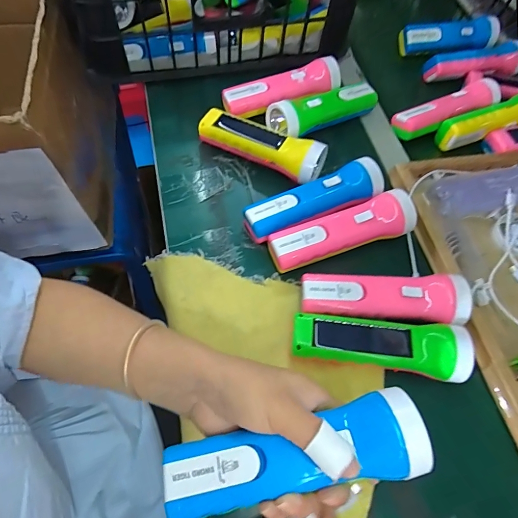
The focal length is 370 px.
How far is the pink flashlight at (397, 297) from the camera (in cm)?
37.2
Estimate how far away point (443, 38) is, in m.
0.596
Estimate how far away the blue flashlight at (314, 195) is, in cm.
42.8
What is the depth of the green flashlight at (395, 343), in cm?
35.2
